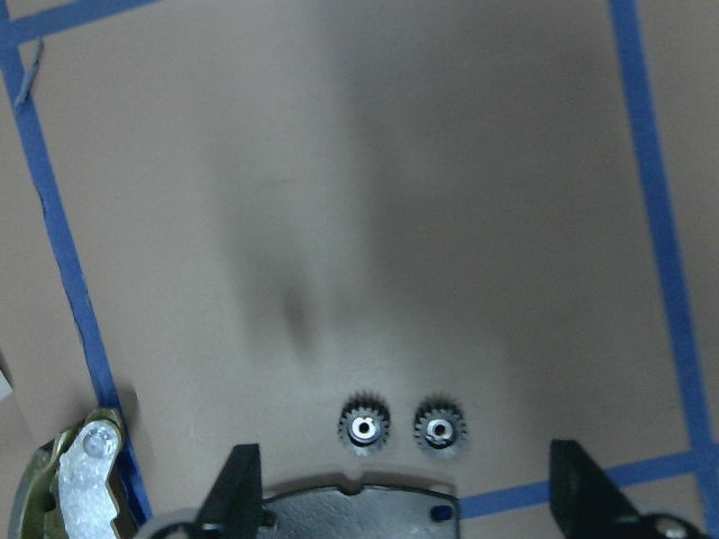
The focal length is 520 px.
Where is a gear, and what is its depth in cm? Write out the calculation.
Pixel: (363, 429)
Edge pixels: (363, 396), (363, 455)
Span in the image = 455 − 396 = 59 px
Real span ≈ 2.6 cm
Depth = focal length × real span / span in the image = 520 × 2.6 / 59 = 22.9 cm
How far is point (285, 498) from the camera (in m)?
0.22
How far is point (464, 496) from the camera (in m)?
0.23
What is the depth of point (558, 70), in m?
0.20
